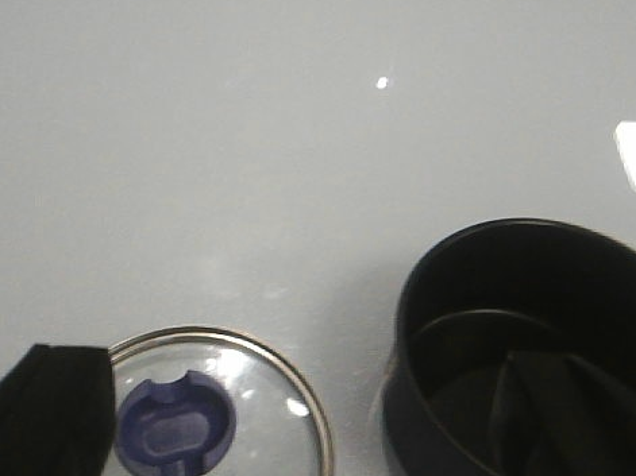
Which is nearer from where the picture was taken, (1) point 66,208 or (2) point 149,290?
(2) point 149,290

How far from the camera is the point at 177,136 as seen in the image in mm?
543

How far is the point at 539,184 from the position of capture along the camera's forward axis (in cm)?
54.0

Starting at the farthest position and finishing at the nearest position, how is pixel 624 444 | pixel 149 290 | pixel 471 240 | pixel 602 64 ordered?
pixel 602 64
pixel 149 290
pixel 471 240
pixel 624 444

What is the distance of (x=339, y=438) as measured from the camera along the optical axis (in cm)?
39.4

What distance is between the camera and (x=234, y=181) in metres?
0.517

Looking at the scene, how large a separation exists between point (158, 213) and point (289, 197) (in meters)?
0.099

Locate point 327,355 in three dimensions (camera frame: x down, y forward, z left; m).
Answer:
(0.076, 0.427, -0.006)

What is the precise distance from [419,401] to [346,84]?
358 millimetres

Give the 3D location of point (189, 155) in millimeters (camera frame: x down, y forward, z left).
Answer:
(-66, 530, 103)

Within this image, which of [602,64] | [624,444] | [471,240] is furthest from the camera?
[602,64]

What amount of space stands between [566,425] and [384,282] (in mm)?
377

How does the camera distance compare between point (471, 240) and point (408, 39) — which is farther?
point (408, 39)

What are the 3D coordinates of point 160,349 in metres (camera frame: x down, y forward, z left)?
(0.071, 0.419, 0.101)

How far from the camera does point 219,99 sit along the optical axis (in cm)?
57.6

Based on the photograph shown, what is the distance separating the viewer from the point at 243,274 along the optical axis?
46.2 centimetres

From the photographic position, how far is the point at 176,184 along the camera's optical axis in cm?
51.0

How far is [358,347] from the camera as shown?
0.432m

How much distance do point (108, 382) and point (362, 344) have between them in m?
0.340

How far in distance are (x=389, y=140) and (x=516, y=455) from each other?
0.476m

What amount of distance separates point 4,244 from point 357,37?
0.376 m

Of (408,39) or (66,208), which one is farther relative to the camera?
(408,39)

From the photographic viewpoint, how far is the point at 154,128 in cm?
54.7
